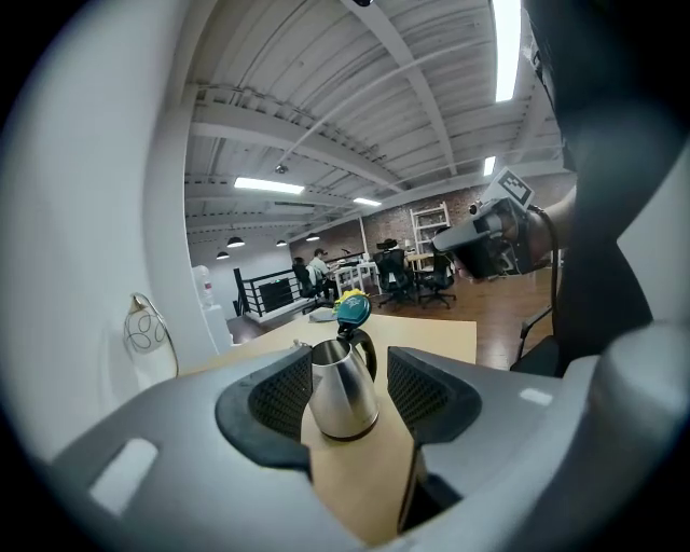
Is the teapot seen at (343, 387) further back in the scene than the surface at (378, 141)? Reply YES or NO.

NO

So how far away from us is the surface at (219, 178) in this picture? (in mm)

The depth is 2313 mm.

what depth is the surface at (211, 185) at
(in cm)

242.2 cm.

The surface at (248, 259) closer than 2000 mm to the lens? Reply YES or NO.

NO

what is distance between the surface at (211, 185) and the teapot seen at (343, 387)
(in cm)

Roughly 391.5 cm in a straight line.

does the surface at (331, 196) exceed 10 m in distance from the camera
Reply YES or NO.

NO

